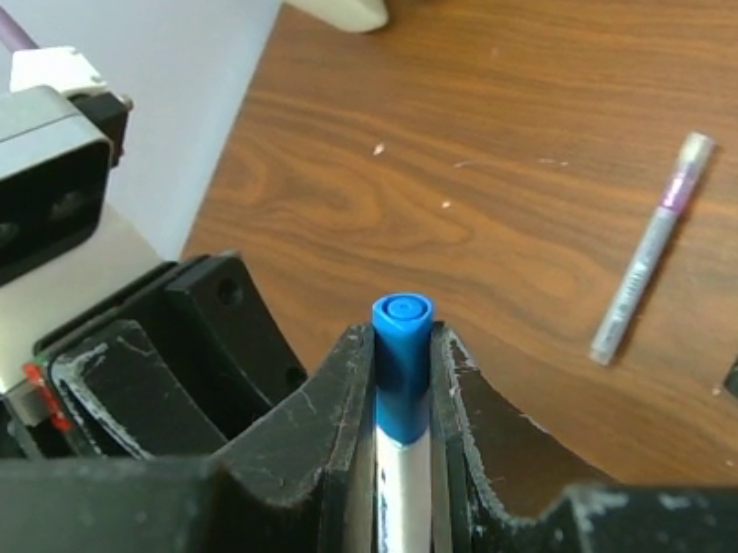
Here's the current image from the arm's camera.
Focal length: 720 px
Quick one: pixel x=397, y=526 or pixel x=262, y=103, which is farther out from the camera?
Pixel x=262, y=103.
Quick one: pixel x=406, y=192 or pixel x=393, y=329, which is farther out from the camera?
Pixel x=406, y=192.
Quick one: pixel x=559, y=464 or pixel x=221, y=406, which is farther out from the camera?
Pixel x=221, y=406.
